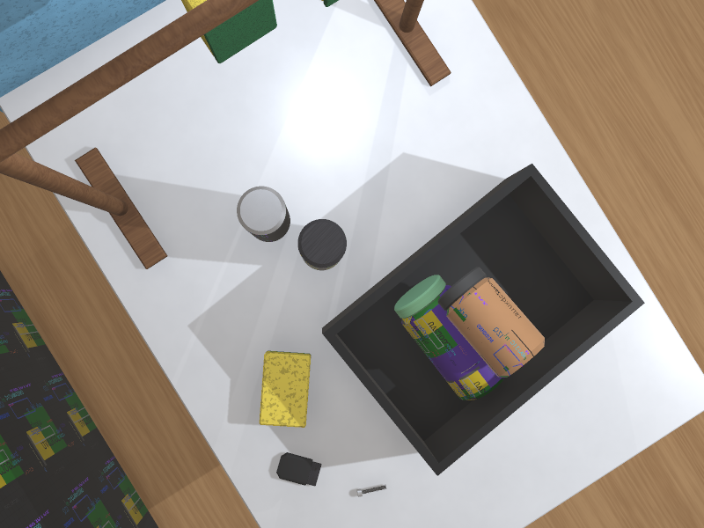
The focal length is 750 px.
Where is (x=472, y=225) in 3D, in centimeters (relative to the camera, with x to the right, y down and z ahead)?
(15.2, -4.8, 94.9)

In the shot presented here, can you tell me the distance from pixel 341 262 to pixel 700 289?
1.11 m

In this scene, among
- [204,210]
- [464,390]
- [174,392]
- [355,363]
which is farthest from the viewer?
[174,392]

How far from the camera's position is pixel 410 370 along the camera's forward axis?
3.082 ft

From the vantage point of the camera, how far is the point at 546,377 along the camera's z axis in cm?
82.9

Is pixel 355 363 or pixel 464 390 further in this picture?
pixel 464 390

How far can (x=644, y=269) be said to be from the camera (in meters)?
1.70

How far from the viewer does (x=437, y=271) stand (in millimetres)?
945

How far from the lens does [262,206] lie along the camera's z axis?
80.7 centimetres

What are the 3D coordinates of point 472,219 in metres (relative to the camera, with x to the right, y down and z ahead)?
(0.133, -0.049, 0.831)

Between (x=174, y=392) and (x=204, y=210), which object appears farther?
(x=174, y=392)

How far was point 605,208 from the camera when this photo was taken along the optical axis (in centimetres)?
170.1

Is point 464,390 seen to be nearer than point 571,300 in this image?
Yes

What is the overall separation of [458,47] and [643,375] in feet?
1.57

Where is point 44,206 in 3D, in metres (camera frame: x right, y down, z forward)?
(-0.674, -0.126, 1.646)

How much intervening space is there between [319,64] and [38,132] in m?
0.47

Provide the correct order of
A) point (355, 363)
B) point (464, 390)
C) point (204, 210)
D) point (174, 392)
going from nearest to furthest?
point (355, 363)
point (464, 390)
point (204, 210)
point (174, 392)

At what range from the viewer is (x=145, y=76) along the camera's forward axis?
939mm

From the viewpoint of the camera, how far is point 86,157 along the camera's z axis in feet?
3.02

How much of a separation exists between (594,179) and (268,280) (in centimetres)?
102.7

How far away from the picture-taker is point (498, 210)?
951 millimetres

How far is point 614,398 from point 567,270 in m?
0.17

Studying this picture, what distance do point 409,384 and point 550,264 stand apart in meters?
0.23
